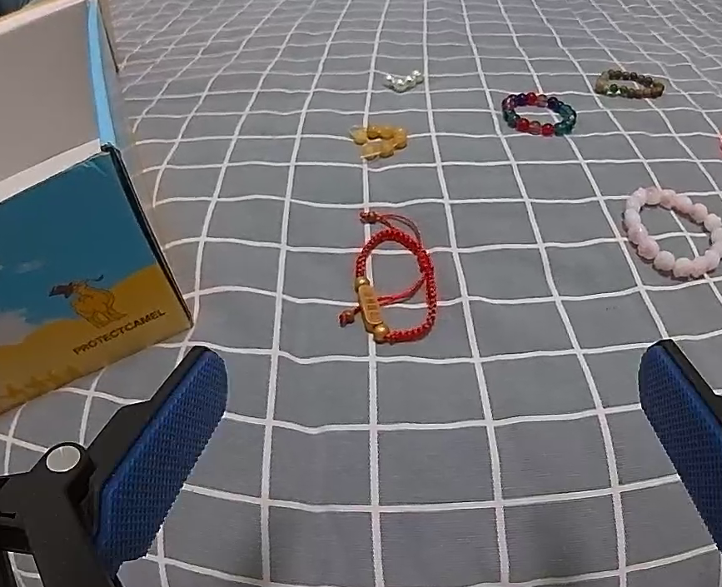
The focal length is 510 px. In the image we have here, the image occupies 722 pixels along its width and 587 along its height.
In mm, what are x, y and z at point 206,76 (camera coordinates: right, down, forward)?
(-153, -199, 440)

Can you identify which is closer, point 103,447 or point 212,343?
point 103,447

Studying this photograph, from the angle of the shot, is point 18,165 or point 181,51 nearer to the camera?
point 18,165

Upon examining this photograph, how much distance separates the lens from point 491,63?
43.1 cm

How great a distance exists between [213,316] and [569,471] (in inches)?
7.28

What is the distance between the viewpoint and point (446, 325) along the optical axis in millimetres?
249

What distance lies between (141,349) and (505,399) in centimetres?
18.0

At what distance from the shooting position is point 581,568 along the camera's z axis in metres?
0.165

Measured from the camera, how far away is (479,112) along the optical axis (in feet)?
1.202

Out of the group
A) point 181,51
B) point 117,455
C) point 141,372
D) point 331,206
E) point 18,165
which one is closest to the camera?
point 117,455

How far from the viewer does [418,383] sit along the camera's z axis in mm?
228

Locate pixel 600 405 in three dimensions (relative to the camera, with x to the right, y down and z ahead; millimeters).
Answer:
(104, 53, 206)

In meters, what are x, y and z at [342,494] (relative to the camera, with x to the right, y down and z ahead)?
(-0.009, 0.082, 0.198)

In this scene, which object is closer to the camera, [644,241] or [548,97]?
[644,241]

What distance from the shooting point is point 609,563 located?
6.46 inches

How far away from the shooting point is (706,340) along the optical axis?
8.65 inches

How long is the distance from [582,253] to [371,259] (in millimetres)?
118

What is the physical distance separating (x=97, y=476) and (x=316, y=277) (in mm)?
207

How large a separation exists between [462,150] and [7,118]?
1.170 ft

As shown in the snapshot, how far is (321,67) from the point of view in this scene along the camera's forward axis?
0.439m

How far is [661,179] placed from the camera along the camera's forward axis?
0.984ft

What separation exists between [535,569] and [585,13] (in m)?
0.639

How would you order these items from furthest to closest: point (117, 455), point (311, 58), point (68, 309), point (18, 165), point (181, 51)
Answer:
point (181, 51) → point (311, 58) → point (18, 165) → point (68, 309) → point (117, 455)
